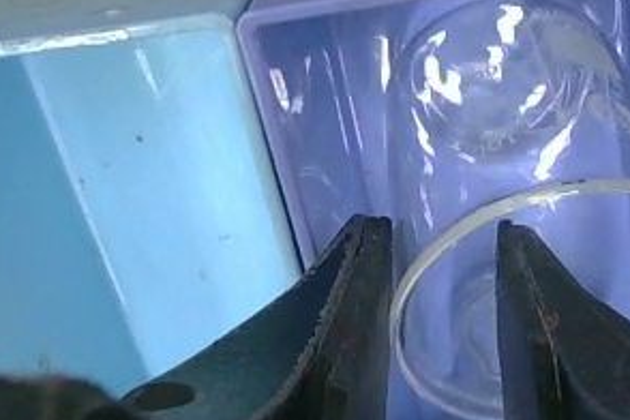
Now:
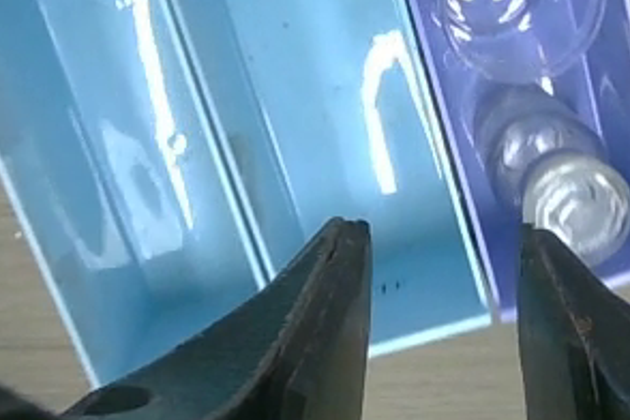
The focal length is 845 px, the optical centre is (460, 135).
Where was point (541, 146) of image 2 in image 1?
out of view
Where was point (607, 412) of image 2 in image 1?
on the gripper
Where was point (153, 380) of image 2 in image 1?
on the gripper
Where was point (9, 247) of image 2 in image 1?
out of view
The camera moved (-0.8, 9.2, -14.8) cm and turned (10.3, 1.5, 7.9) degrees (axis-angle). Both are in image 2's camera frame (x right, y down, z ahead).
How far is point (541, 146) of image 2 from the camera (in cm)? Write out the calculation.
In image 1: out of view, so can't triangulate
Estimated depth: about 31.5 cm
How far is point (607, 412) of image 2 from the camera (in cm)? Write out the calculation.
In image 1: it moves with the camera, so can't triangulate
Estimated depth: about 6.6 cm
